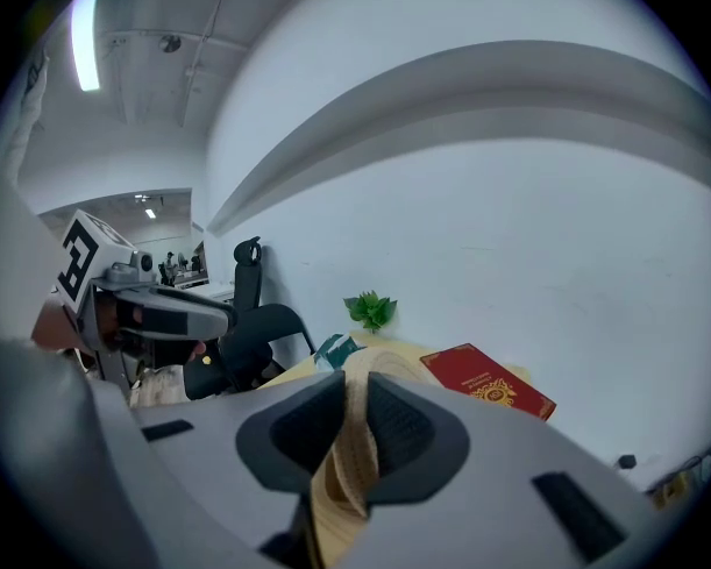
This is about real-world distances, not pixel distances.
Measured point to point, pixel 368,305 and pixel 356,127 are 64.5 centimeters apart.
In the depth comparison of pixel 277,357 and pixel 368,305, the closer one is pixel 368,305.
The Euclidean distance from pixel 417,203 to pixel 327,187 measures 38.9 centimeters.
The depth of pixel 228,253 is 186.6 centimeters.
Between pixel 417,203 and pixel 327,187, the object deeper in the scene is pixel 327,187.
In camera coordinates, pixel 304,133 has a depth of 51.5 centimeters.
